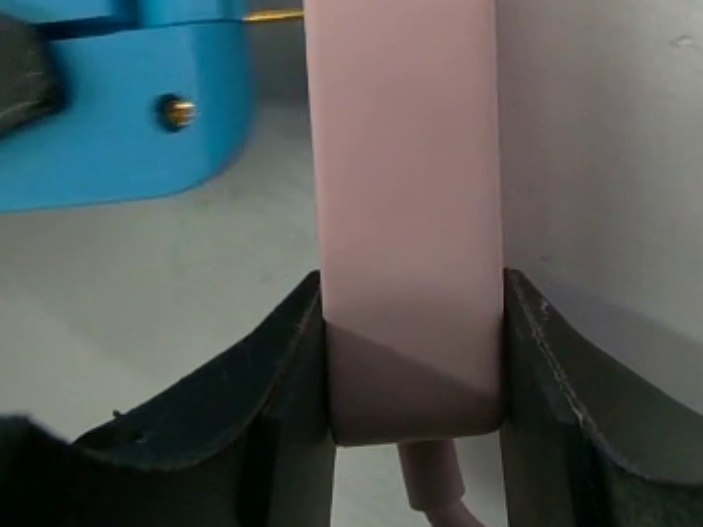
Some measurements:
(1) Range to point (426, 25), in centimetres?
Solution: Roughly 11.0 cm from the viewpoint.
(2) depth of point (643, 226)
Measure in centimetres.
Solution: About 13.9 cm from the camera.
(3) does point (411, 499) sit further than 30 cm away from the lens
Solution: No
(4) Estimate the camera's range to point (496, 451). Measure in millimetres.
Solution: That's 162 mm.
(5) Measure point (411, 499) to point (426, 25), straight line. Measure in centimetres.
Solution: They're about 8.1 cm apart.
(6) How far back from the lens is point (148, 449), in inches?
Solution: Point (148, 449) sits about 2.8 in away.
